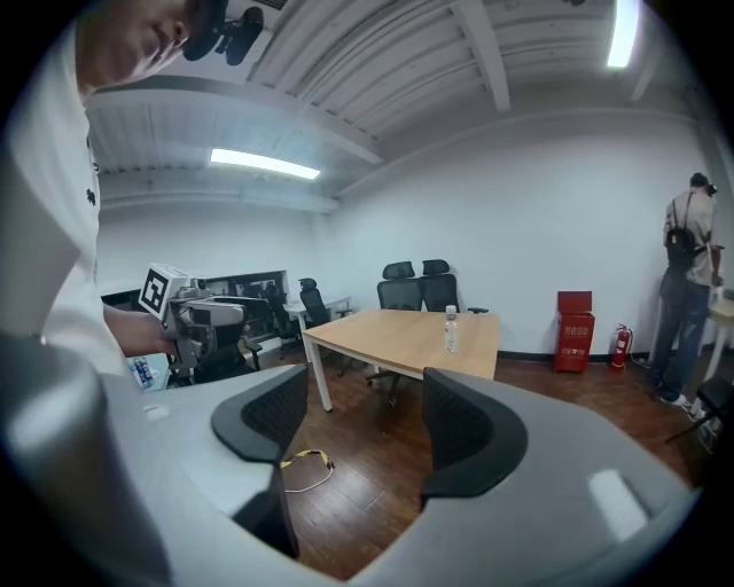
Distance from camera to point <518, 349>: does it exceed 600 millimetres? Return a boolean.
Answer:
True
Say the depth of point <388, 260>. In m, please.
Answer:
2.142 metres
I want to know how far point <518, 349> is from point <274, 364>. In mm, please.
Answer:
2660 millimetres
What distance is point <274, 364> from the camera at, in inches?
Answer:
73.0 inches
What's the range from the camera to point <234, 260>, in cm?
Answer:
204.3 centimetres
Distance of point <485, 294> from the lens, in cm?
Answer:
150.2 centimetres
